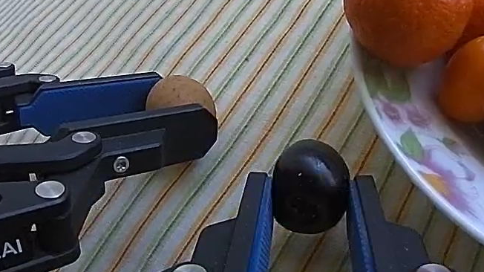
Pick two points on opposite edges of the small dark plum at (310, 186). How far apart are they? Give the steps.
True size ≈ 2.6 cm
Edges: (310, 139), (310, 234)
Apparent size = 234 − 139 = 95 px
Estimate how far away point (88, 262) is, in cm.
13.6
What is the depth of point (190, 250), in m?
0.136
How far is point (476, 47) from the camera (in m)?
0.126
